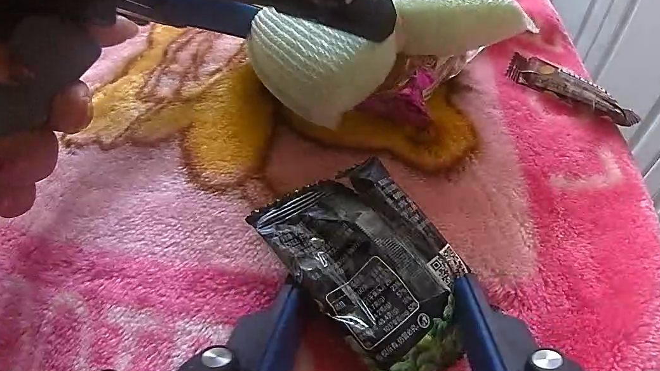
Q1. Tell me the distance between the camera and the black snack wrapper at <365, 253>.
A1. 0.113m

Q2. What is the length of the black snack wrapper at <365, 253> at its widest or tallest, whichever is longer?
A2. 0.072m

